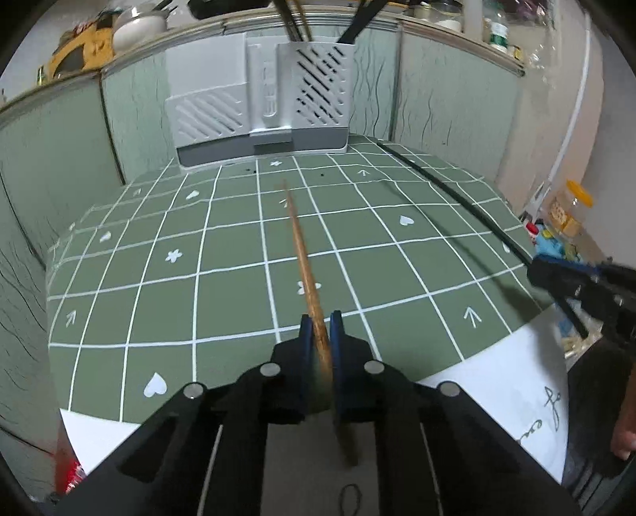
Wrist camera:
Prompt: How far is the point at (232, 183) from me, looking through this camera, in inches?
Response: 9.9in

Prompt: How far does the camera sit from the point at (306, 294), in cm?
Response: 14.3cm

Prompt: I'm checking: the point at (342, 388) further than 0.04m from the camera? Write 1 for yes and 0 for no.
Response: 1

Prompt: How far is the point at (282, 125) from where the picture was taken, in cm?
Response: 28.8cm

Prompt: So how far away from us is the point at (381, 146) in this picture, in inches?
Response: 14.5in

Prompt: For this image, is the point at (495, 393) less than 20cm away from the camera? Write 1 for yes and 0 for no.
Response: 1

